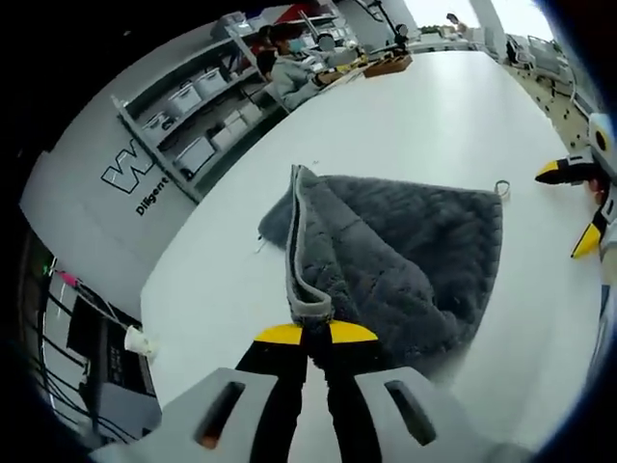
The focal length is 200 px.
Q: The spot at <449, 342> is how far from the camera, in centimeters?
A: Approximately 13 centimeters.
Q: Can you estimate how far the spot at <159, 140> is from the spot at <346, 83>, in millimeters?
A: The distance is about 1605 millimeters.
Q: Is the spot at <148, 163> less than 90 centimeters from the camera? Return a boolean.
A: false
